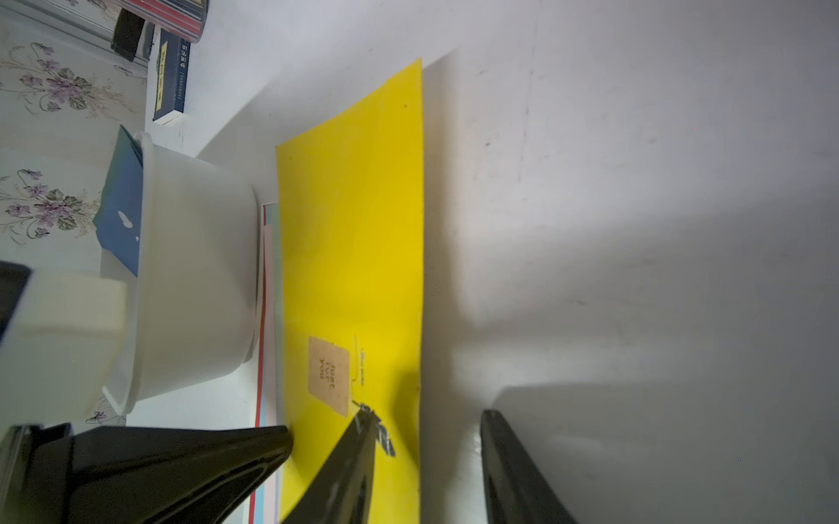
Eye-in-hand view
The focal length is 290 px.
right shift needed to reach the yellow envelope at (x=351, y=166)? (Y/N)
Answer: N
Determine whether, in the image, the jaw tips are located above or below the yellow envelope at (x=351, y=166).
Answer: The jaw tips appear below the yellow envelope at (x=351, y=166) in the image.
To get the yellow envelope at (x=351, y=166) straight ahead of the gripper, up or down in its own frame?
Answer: Move the gripper up.
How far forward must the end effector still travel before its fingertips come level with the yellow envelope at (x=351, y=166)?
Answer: Around 7.0 cm to go.
